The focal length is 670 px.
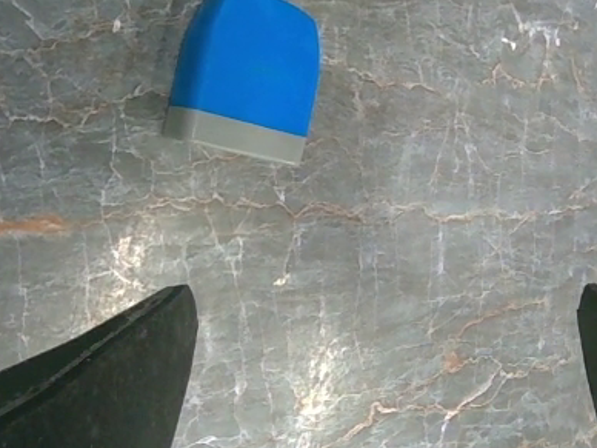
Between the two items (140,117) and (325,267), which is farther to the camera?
(325,267)

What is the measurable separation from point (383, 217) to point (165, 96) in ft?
0.34

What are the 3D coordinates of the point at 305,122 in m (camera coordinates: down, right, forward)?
(-0.034, 0.003, 0.227)

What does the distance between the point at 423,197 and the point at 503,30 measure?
0.282 feet

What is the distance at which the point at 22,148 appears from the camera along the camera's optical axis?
0.21 meters

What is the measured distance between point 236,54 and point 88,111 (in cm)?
4.8

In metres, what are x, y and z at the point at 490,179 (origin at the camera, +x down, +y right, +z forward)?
(-0.021, 0.090, 0.304)

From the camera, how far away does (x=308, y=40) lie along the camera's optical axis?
0.22 m

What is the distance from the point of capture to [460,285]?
1.008 ft

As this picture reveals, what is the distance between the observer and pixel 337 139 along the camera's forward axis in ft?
0.85

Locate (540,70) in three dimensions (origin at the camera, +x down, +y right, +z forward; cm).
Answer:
(-7.5, 11.7, 30.8)

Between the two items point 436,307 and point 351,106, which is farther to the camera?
point 436,307

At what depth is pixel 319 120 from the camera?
0.25 metres

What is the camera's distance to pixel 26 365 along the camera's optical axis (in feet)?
0.34

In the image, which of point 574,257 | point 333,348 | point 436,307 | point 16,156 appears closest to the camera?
point 16,156

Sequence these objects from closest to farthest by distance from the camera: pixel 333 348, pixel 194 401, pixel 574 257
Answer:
pixel 194 401, pixel 333 348, pixel 574 257

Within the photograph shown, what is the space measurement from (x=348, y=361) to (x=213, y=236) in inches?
3.32

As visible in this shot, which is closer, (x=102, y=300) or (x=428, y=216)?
(x=102, y=300)

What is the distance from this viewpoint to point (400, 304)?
0.29 meters

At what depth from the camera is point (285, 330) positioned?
265 mm

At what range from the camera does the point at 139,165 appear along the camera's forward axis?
225mm

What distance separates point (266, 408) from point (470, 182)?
0.435 ft

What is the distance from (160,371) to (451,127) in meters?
0.20
